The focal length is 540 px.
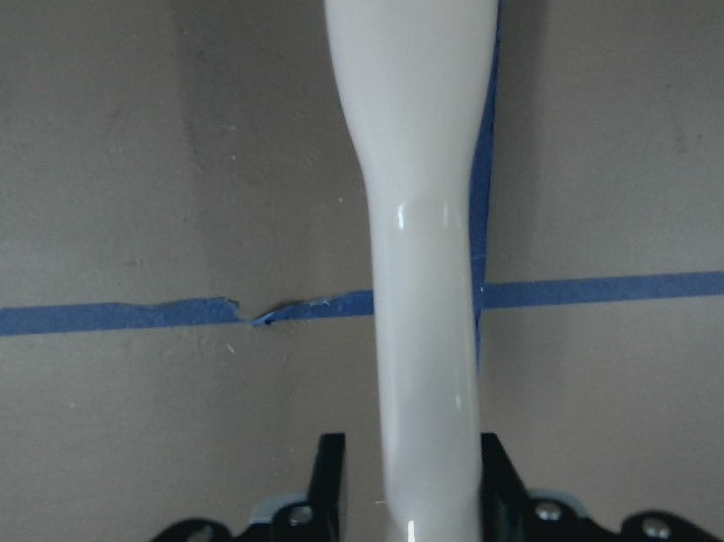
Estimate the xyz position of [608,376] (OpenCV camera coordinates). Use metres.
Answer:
(0.099, 0.042, 0.214)

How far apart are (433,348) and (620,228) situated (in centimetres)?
11.1

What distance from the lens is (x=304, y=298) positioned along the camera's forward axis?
19.1cm

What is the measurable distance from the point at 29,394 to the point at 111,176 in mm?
86

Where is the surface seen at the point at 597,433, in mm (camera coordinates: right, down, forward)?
(98, 68, 224)

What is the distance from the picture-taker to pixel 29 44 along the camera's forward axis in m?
0.155

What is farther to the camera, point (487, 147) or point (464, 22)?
point (487, 147)

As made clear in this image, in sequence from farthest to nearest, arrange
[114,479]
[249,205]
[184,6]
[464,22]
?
[114,479] → [249,205] → [184,6] → [464,22]

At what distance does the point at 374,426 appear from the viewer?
21.2 centimetres

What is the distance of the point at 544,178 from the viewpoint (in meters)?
0.183

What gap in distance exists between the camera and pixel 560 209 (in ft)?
0.617

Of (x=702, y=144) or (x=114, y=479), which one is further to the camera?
(x=114, y=479)

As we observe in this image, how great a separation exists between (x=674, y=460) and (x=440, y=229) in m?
0.189

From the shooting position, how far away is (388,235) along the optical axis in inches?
4.78

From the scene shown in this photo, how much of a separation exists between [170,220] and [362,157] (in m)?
0.082

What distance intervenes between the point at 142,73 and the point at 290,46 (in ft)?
0.146

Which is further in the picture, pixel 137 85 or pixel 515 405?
pixel 515 405

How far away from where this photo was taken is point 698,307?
208 millimetres

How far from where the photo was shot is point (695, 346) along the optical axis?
21.4 cm

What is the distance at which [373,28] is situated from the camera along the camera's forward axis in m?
0.112

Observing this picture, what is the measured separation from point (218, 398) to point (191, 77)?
11.2cm

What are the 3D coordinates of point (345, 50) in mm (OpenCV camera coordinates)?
(-4, -48, 117)

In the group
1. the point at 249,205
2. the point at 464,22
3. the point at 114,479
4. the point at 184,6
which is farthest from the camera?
the point at 114,479
